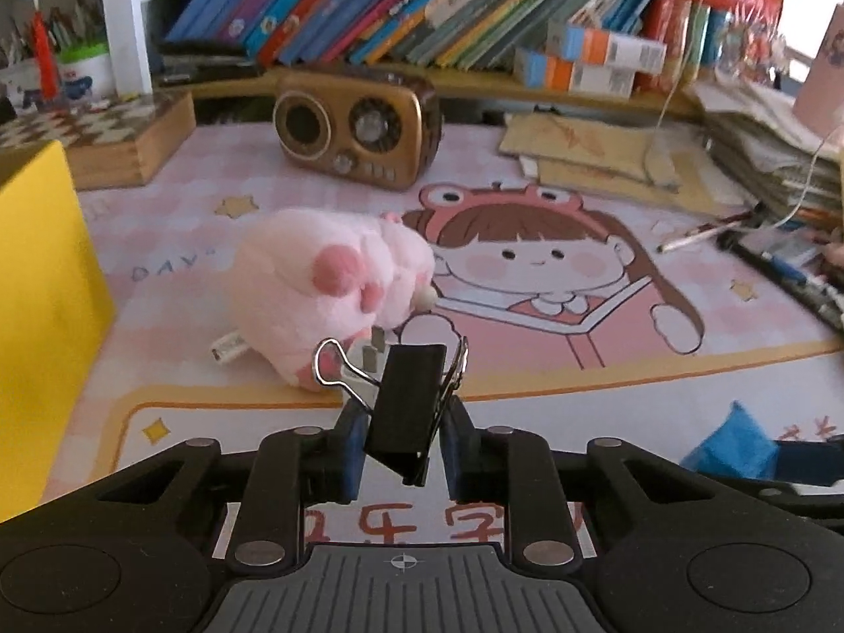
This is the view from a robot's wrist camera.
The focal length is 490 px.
<question>Suppose the binder clip were placed in the pink plush pig's spot. Would it appear smaller in the camera image than it does now?</question>
<answer>Yes.</answer>
<question>If the rule is 'grab the binder clip unless it is farther from the camera than the pink plush pig', should the binder clip be grabbed?</question>
<answer>Yes.</answer>
<question>In a top-to-bottom list of what's in the photo, would the binder clip be placed ahead of the pink plush pig?</question>
<answer>No.</answer>
<question>If the robot collected items in top-down order as shown in the photo, which of the pink plush pig or the binder clip would be collected later?</question>
<answer>The binder clip.</answer>
